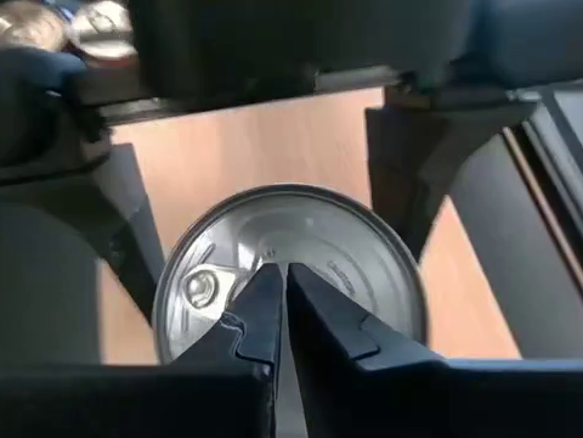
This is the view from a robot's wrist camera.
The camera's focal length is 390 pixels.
Find the depth of the point at x=295, y=229. In cm, please.

~13.5 centimeters

The point at x=250, y=257 — depth, in cm?

~13.1 centimeters

What is the distance between the camera and the point at x=569, y=89, in cm?

~53.0 centimeters

